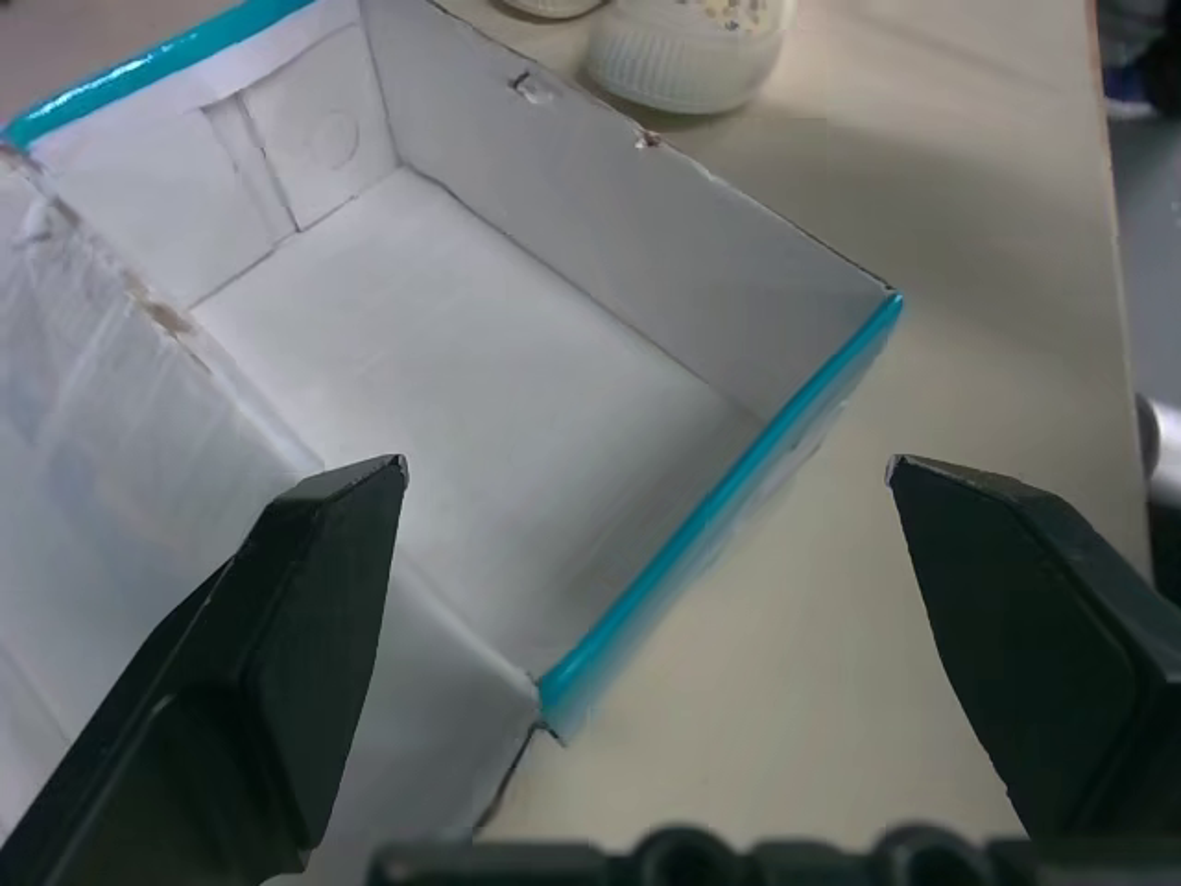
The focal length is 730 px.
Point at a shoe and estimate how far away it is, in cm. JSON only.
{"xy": [683, 56], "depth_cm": 31.5}
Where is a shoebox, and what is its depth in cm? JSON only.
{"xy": [325, 231], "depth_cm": 28.4}
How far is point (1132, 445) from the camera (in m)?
0.25
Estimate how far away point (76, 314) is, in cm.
16.2
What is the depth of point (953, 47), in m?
0.36
